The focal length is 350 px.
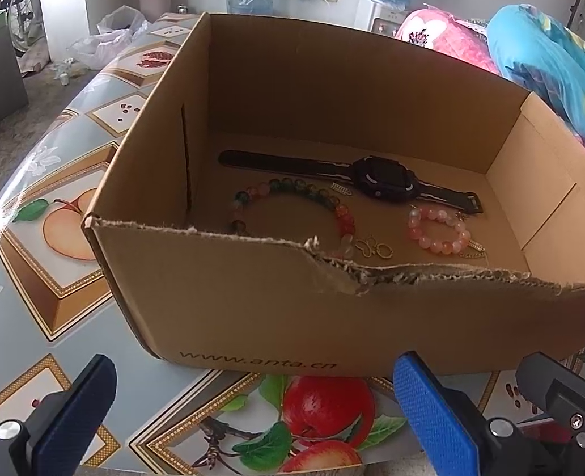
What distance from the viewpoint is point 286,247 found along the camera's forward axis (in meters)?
0.09

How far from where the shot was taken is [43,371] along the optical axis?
14.5 cm

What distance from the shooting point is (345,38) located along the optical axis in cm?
23.9

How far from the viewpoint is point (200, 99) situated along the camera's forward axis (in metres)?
0.23

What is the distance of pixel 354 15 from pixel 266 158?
213.3cm

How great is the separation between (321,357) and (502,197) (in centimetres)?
27.5

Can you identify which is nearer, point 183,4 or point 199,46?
point 199,46

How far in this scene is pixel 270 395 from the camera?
168 mm

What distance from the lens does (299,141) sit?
1.012ft

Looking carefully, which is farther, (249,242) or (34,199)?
(34,199)

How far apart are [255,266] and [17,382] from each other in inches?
6.44

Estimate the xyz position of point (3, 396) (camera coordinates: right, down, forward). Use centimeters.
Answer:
(-15.8, 8.6, 12.7)

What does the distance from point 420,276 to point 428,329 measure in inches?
1.61

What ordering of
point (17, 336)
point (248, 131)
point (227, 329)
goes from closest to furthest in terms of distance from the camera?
point (227, 329)
point (17, 336)
point (248, 131)

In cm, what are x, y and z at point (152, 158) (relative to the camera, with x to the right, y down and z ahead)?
(-5.7, -3.4, 13.3)

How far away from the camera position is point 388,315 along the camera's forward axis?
115mm

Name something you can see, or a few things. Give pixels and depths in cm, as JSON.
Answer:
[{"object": "counter", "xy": [26, 252], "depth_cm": 18.7}]

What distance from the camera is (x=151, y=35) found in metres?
0.47
